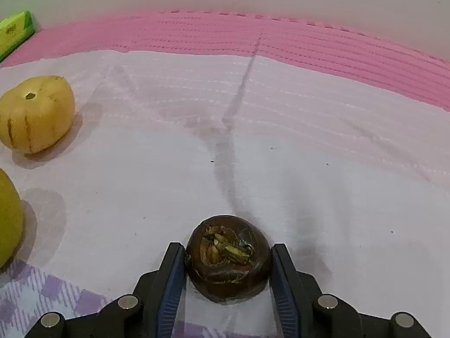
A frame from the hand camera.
(1) Set the gripper width for the dark brown round fruit near (x=223, y=275): how wide is it in mm?
Solution: 35
